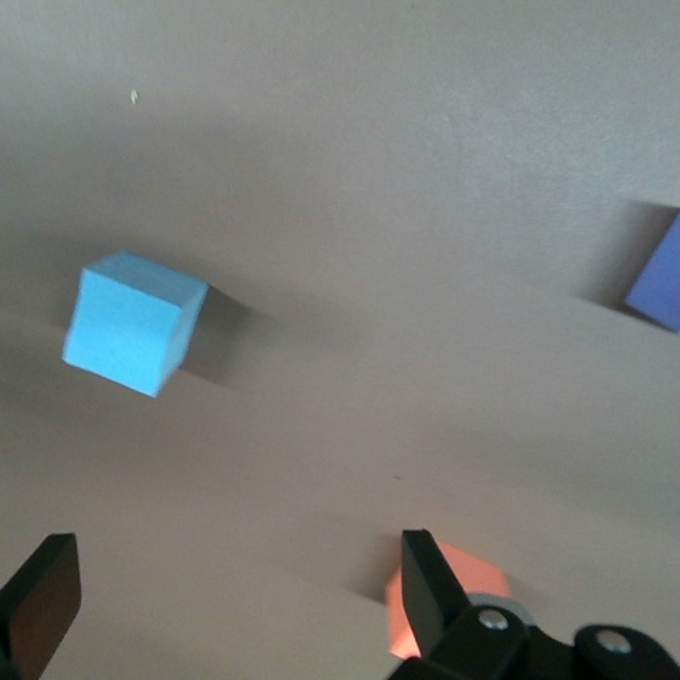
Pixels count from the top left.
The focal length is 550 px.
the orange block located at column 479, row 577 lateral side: right
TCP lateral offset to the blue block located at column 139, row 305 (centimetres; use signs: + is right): -6.4
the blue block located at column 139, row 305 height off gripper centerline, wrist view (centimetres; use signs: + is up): 6.3
